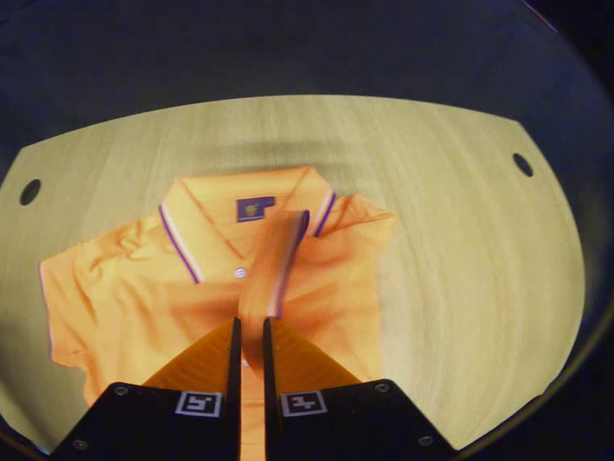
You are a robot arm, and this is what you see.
Relative to the spot at (123, 327), how far back does the spot at (351, 197) sit? [cm] Number only.

9.0

Is the spot at (267, 108) further back in the scene than the spot at (385, 346)?

yep

Estimate how far from the lens the orange shirt at pixel (116, 299) is. [cm] Number only.

18.5

What's the camera depth reading for the spot at (243, 167)? [cm] Number only.

27.4

From this vantage point, how far off is the spot at (58, 220)? [cm] Number only.

20.4

What's the depth of the spot at (74, 50) in this frame? [cm] Number only.

13.8

What distance is there between the spot at (385, 346) and the orange shirt at pixel (116, 299)? [cm] Number only.

25.0

I'd like to know the distance between the spot at (74, 50) and the spot at (123, 327). [cm] Number only.

38.6

